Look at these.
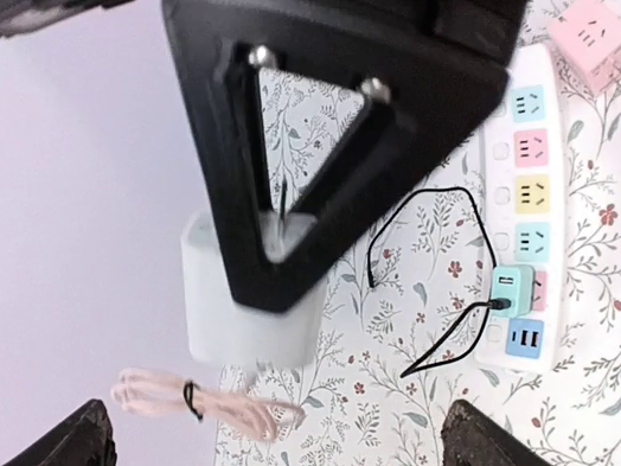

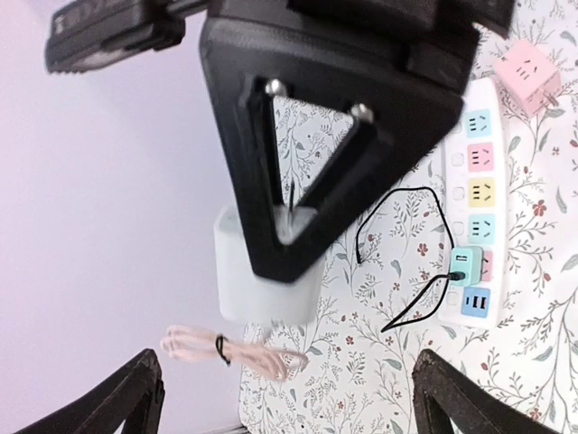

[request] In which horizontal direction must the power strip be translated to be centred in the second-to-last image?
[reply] left
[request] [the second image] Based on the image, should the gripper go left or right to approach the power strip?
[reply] right
